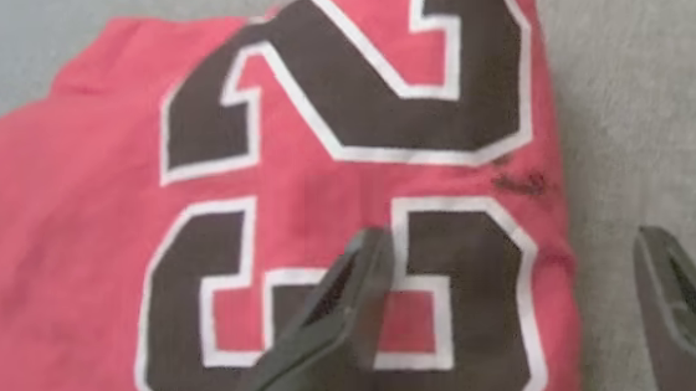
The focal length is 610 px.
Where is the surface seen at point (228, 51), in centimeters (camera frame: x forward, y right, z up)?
(15.1, -2.6, 3.3)

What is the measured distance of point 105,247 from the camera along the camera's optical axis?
0.167m

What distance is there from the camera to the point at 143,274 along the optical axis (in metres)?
0.156

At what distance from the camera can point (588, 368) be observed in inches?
4.87

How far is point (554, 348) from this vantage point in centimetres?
11.0

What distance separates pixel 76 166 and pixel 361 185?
94mm

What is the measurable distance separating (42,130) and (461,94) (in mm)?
138

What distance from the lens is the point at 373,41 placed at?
0.434ft

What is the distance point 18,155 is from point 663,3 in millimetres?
195

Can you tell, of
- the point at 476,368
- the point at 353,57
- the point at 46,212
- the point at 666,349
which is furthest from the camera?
the point at 46,212

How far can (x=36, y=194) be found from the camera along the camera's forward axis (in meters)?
0.195

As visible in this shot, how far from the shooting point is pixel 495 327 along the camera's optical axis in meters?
0.112

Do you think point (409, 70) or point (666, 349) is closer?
point (666, 349)

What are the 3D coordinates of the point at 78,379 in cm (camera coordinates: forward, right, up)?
(16.5, -6.2, -4.4)

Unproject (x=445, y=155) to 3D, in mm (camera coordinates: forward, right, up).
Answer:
(121, 19, 8)

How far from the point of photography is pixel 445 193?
0.119m

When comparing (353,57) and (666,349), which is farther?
(353,57)

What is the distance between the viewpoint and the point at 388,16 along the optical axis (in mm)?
133

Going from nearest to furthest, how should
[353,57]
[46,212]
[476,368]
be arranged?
1. [476,368]
2. [353,57]
3. [46,212]

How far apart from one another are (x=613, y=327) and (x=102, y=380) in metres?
0.118

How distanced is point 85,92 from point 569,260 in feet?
0.621

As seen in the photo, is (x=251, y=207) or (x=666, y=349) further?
(x=251, y=207)

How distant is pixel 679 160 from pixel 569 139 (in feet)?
0.096
